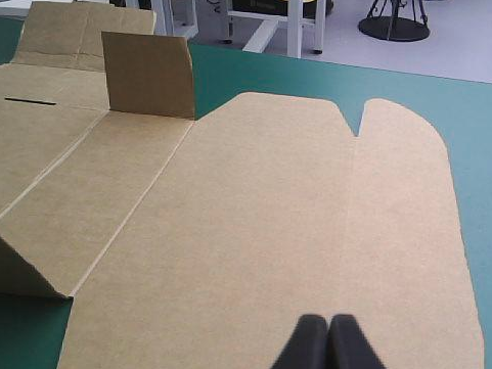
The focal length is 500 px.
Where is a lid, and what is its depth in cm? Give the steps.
Pixel: (263, 231)
Edges: (85, 282), (464, 252)
Size in the image = √((464 − 85)² + (282 − 252)²) = 380 px
Physical size ≈ 28.9 cm
Distance from the camera = focal length × physical size ÷ size in the image = 500 × 28.9 ÷ 380 = 38.0 cm
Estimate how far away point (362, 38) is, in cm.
311.5
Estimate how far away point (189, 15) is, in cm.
263.4
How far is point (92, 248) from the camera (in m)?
0.379
